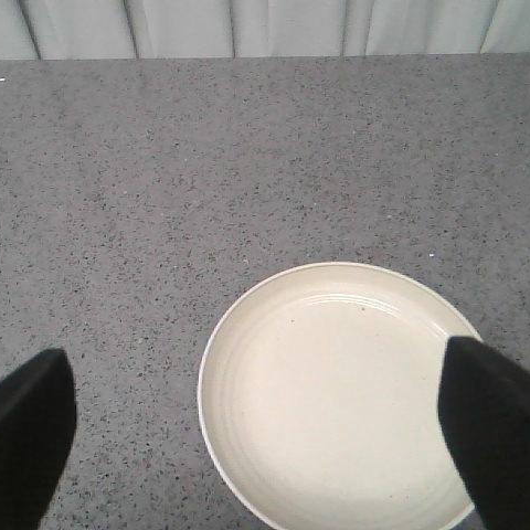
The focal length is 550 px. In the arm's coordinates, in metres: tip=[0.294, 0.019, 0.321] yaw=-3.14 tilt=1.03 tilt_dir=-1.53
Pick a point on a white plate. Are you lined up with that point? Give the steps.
White plate: pixel (320, 369)
Where the gripper would land if it went straight down: below the image
Offset right in the image ≈ 0.035 m
Offset up in the image ≈ 0.112 m
Image right, in the arm's axes = (cos(yaw), sin(yaw)) = (cos(-3.14), sin(-3.14)) = (-1.000, -0.002)
Image up, in the arm's axes = (-sin(yaw), cos(yaw)) = (0.002, -1.000)
Move = offset right × image right + offset up × image up = 0.035 × (-1.000, -0.002) + 0.112 × (0.002, -1.000) = (-0.035, -0.112) m
Target = tip + move = (0.294, 0.019) + (-0.035, -0.112) = (0.259, -0.093) m
Length of the move = √((-0.035)² + (-0.112)²) = 0.117 m
Lined up (within 0.02 m)? 0.117 ≥ 0.02, so no
